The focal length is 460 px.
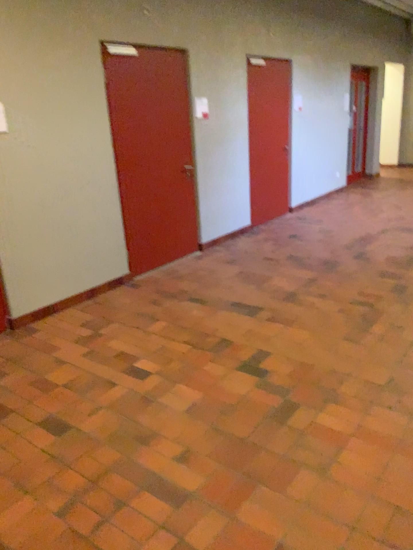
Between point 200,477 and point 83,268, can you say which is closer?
point 200,477

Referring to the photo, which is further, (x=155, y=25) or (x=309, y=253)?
(x=309, y=253)

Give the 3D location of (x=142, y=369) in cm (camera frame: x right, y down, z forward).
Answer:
(-41, 65, 296)

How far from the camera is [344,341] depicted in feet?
10.3

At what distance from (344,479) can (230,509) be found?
0.52 m

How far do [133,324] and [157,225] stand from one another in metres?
1.50

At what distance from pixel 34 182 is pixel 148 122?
1450 mm

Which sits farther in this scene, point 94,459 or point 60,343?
point 60,343

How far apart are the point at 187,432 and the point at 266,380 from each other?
2.10 feet

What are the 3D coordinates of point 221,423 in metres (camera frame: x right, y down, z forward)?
(0.08, 0.81, 2.39)

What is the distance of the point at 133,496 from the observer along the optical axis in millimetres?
1954

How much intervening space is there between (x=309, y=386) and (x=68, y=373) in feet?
4.98

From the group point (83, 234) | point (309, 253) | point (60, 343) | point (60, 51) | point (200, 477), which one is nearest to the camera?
point (200, 477)

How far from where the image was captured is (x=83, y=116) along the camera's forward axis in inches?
153

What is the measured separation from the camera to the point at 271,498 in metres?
1.90

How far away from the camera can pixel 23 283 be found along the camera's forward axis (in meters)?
3.65

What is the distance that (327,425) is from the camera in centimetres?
231

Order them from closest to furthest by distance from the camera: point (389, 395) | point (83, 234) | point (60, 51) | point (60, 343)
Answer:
point (389, 395) < point (60, 343) < point (60, 51) < point (83, 234)

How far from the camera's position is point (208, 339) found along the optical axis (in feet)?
10.9

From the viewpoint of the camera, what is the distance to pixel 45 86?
3547mm

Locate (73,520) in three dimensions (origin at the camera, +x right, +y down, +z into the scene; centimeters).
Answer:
(-53, 101, 184)

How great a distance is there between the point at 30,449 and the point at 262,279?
263 cm

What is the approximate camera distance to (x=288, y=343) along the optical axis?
10.4ft
